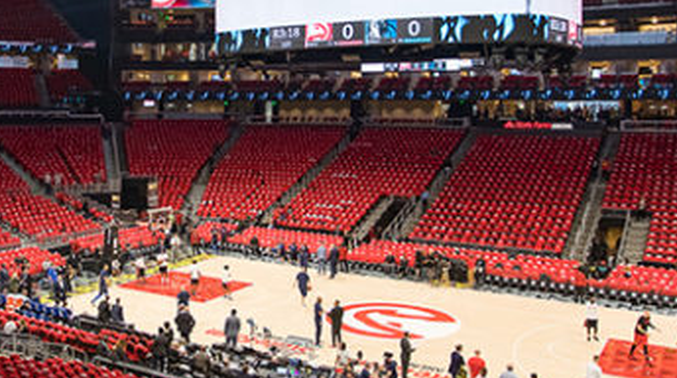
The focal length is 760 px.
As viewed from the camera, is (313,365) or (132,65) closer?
(313,365)

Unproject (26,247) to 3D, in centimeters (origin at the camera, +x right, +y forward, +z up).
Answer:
(-1249, 2913, -239)

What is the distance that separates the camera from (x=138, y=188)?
1484 inches

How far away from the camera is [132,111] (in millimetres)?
48710

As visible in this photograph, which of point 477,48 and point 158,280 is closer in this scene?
point 477,48

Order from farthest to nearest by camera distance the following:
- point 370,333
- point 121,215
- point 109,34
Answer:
point 109,34, point 121,215, point 370,333

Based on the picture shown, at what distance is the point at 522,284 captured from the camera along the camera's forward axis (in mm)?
28860

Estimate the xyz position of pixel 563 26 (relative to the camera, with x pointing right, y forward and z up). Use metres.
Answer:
(4.88, 17.61, 3.64)

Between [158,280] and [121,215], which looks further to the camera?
[121,215]

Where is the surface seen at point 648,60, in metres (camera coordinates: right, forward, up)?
(15.08, 40.39, 6.54)

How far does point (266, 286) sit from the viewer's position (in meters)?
28.3

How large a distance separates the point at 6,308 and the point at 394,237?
17.9 metres

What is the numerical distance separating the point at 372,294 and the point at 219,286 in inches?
215

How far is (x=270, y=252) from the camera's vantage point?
33.3 metres

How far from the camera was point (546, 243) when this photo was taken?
1236 inches

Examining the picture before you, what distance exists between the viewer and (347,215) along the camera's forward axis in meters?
35.4

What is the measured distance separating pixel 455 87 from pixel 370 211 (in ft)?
36.6

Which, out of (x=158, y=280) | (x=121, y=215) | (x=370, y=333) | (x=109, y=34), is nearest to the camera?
(x=370, y=333)

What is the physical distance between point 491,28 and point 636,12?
86.3 feet

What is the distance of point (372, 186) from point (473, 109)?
8.73 metres

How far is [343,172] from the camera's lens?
39346mm

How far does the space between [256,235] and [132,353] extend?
56.8 ft

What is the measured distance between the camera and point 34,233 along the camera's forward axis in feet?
100
